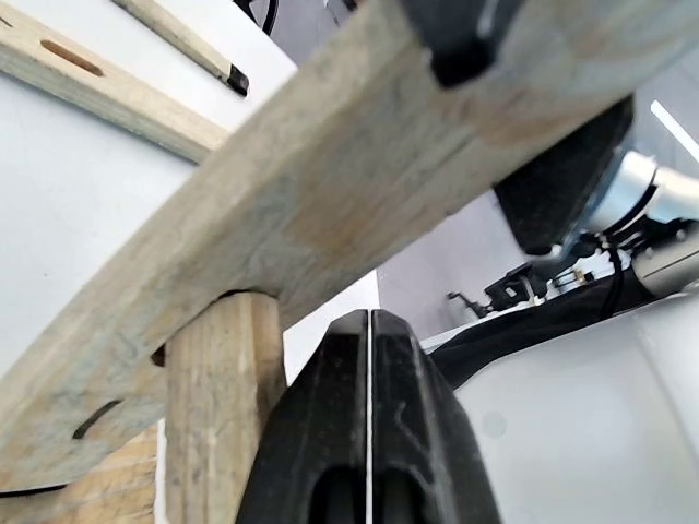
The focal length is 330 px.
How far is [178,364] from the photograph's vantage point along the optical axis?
7.0cm

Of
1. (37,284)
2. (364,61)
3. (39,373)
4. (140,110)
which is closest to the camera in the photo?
(364,61)

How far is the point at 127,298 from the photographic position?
6.3 centimetres

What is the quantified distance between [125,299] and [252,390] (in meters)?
0.030

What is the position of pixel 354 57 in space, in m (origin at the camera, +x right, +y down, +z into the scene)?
(-0.001, -0.033, 0.048)

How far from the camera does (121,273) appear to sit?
0.210 ft

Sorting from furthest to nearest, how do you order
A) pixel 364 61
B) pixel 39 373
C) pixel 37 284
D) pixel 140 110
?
pixel 140 110 → pixel 37 284 → pixel 39 373 → pixel 364 61

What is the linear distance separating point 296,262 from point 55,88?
0.728 feet

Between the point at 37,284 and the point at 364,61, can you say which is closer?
the point at 364,61

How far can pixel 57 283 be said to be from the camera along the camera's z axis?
161mm

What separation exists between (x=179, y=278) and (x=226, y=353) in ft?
0.058

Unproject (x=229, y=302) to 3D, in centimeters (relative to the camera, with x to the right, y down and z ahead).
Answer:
(-2.8, 0.4, 7.0)

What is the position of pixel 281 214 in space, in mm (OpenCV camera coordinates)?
(-14, -13, 61)

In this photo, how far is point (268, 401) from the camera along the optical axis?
0.219ft

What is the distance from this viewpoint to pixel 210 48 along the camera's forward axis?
30.7cm

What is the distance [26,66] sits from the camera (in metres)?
0.172

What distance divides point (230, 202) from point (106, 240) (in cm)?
17.6

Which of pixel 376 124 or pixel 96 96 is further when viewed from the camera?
pixel 96 96

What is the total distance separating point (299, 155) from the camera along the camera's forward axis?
5.3 cm

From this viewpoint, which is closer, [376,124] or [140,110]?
[376,124]

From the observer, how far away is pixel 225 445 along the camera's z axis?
0.210 feet

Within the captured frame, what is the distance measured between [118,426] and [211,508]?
0.068 m
